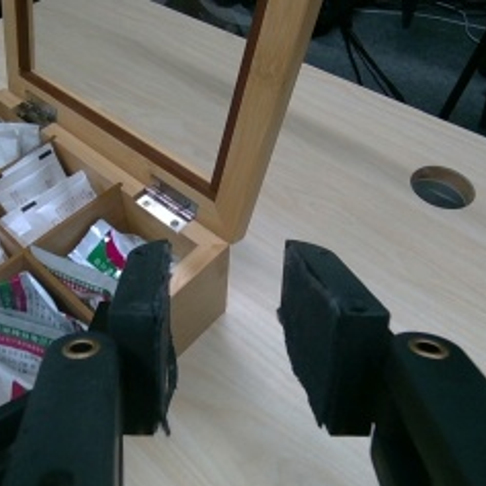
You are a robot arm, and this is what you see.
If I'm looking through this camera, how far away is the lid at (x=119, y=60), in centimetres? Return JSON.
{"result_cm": 27.7}
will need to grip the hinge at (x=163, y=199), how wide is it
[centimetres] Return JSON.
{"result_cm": 2.0}
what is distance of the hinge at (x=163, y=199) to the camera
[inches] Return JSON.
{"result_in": 10.5}
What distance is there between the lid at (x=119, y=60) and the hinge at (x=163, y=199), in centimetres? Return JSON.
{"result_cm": 9.3}
